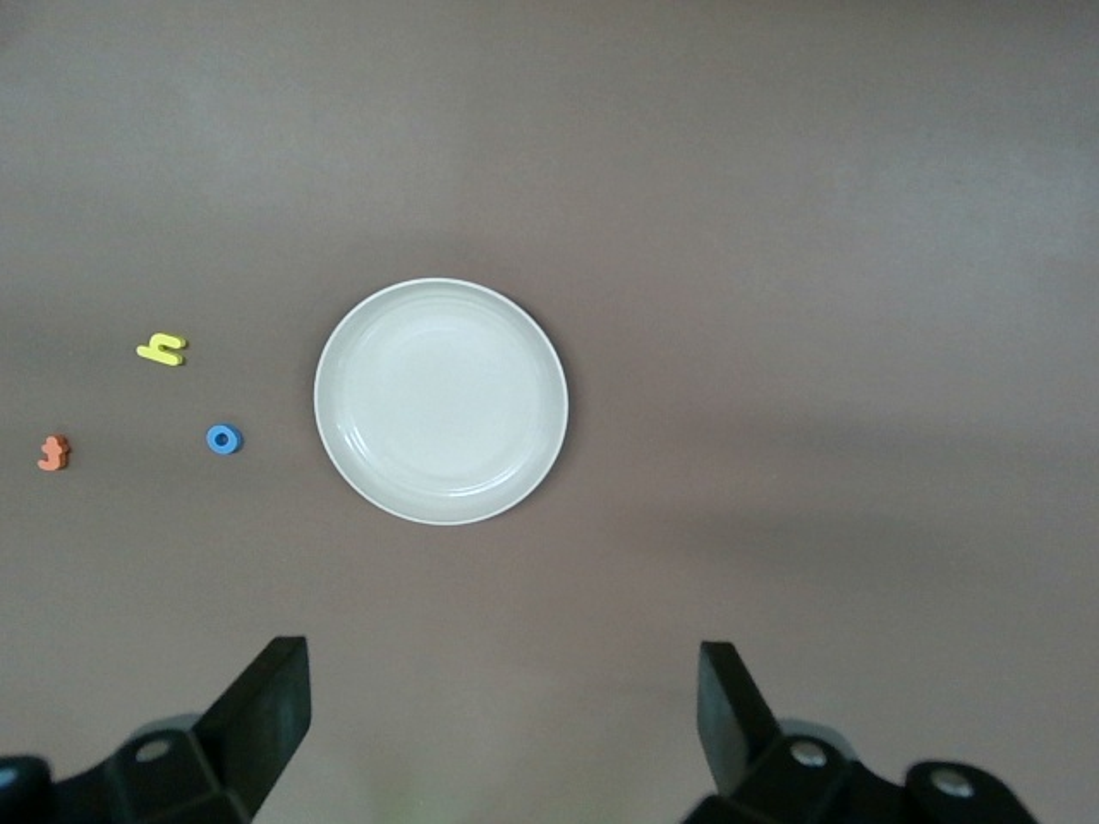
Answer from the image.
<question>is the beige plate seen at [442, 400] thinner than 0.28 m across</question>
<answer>Yes.</answer>
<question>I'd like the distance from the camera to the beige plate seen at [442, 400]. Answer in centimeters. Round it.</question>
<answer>It's about 54 cm away.</answer>
